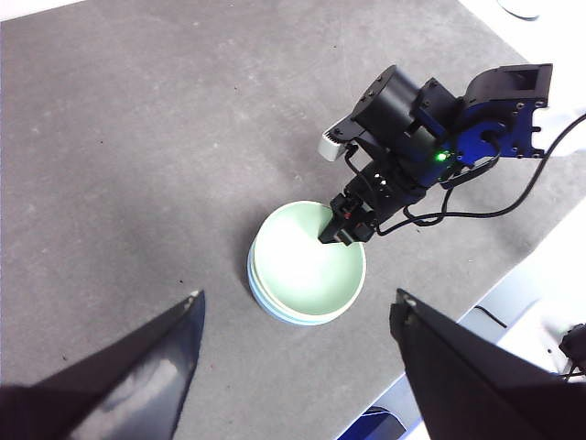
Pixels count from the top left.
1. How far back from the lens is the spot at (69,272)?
50.6 centimeters
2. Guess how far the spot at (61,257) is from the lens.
51.3 centimeters
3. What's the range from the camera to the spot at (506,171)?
74.3 centimeters
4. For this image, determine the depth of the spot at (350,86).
76.9 centimeters
